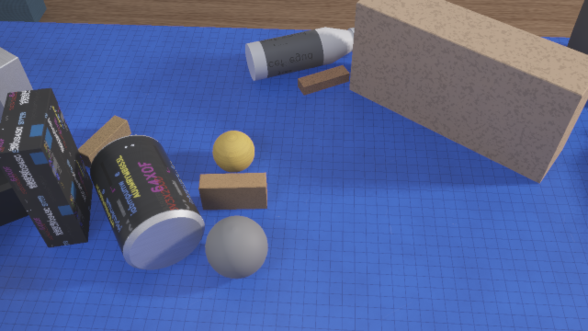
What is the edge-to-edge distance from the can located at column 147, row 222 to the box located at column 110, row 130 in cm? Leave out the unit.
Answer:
4.2
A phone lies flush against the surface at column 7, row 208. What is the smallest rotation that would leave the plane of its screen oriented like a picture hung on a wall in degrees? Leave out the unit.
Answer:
0
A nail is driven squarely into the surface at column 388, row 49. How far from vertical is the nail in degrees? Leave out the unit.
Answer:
90
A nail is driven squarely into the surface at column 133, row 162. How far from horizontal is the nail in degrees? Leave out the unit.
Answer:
87
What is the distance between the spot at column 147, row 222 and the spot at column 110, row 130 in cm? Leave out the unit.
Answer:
18.3
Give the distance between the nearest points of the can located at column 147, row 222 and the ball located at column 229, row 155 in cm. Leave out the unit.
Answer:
4.4
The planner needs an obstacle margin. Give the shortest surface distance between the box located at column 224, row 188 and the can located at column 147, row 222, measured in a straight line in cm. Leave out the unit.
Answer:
1.1
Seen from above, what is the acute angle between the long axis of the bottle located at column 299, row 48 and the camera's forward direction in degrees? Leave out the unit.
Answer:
72
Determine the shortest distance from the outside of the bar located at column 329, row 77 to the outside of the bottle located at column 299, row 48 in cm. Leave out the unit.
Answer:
1.0
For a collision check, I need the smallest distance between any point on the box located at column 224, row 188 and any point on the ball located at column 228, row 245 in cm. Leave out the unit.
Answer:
3.5
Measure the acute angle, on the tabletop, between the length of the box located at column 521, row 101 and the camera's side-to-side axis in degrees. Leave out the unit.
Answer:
39
